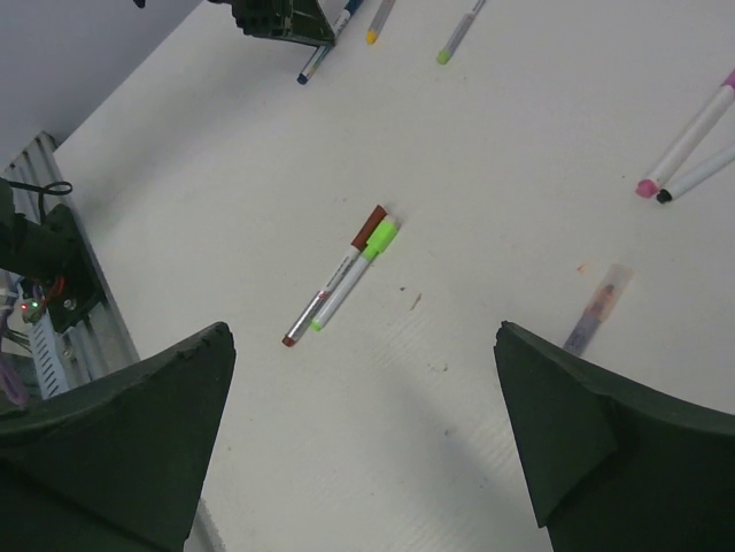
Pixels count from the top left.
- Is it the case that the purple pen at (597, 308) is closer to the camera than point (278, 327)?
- Yes
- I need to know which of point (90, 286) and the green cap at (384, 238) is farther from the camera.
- Point (90, 286)
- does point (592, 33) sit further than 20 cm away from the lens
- Yes
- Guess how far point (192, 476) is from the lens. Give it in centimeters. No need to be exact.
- 11 cm
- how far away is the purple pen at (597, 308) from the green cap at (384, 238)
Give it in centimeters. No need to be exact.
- 16 cm
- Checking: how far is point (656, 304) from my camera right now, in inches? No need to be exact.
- 11 in
